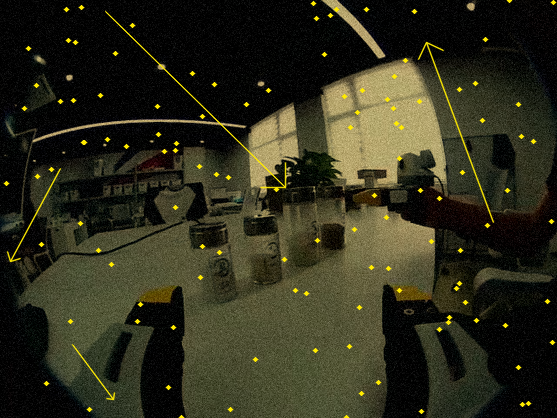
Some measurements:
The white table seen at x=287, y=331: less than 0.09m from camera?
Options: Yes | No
No
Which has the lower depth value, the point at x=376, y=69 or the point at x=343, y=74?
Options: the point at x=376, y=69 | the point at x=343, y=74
the point at x=376, y=69
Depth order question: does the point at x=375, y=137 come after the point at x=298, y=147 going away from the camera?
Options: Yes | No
No
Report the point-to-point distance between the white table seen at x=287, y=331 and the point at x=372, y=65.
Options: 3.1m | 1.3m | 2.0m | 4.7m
3.1m
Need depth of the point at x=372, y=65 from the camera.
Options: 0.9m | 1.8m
1.8m
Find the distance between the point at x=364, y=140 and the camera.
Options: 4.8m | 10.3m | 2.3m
2.3m
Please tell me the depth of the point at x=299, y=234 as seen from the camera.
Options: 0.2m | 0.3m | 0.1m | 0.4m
0.3m
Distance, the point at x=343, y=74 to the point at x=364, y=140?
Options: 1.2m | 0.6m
1.2m
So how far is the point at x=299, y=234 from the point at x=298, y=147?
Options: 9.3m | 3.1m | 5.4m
3.1m
